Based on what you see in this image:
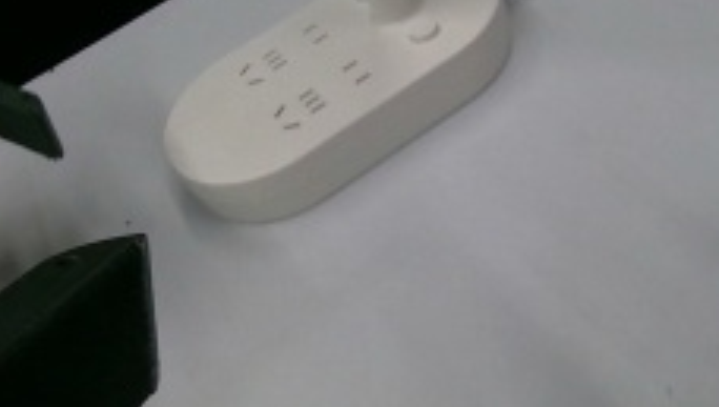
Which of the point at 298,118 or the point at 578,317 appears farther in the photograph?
the point at 298,118

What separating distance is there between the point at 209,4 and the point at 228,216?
201mm

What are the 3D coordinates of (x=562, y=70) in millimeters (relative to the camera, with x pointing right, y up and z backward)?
(96, 62, -316)

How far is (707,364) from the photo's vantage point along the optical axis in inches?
8.34

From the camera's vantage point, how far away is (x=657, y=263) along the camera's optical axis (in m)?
0.24

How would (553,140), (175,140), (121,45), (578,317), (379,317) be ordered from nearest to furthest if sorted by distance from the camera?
(578,317) → (379,317) → (553,140) → (175,140) → (121,45)

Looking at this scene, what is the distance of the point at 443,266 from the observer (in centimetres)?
27.2

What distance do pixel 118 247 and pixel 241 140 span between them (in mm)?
229

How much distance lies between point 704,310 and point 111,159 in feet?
1.02

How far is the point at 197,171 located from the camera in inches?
12.21

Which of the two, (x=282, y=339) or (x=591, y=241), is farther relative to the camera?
(x=282, y=339)

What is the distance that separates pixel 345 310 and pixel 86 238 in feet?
0.51

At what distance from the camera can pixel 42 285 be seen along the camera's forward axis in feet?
0.27

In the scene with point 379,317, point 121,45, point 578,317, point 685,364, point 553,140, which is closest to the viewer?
point 685,364

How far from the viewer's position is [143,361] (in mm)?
92

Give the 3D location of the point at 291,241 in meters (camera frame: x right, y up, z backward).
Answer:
(-0.029, -0.017, -0.308)

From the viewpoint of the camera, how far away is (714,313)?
0.725 ft

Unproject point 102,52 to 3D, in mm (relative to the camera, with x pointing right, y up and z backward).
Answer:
(-169, 100, -468)

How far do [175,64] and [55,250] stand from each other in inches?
5.40

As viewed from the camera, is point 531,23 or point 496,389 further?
point 531,23

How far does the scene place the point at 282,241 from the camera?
31.0 cm

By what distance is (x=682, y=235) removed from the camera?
0.24 m

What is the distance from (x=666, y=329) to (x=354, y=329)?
4.49 inches
